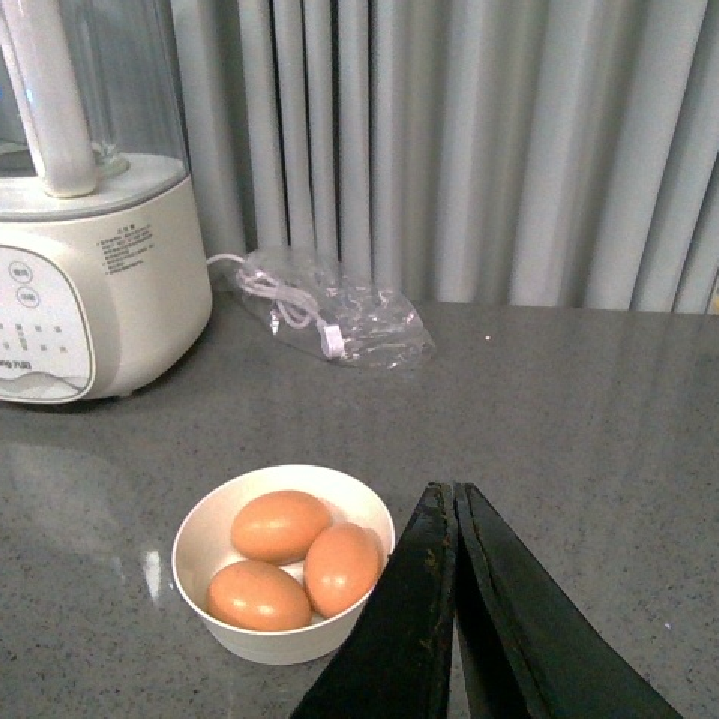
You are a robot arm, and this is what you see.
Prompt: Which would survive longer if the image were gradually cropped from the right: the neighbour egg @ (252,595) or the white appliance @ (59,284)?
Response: the white appliance

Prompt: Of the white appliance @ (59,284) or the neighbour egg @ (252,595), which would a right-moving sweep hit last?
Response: the neighbour egg

